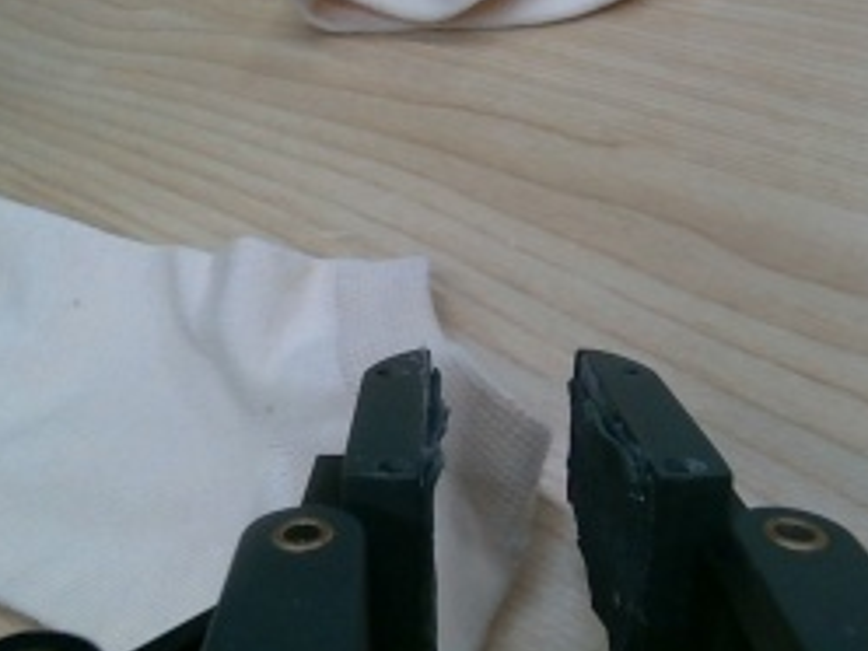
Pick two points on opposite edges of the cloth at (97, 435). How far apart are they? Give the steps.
Real size ≈ 7.9 cm
Opposite edges: (31, 616), (166, 251)
Size in the image = √((166 - 31)² + (616 - 251)²) = 389 px
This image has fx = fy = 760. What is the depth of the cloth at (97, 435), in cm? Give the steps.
Distance from the camera = focal length × real size / size in the image = 760 × 7.9 / 389 = 15.4 cm
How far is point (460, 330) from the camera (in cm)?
14.9
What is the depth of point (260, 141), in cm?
18.9
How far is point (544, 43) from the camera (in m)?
0.19
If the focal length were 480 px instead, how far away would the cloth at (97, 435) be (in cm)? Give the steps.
Distance from the camera = focal length × real size / size in the image = 480 × 7.9 / 389 = 9.7 cm
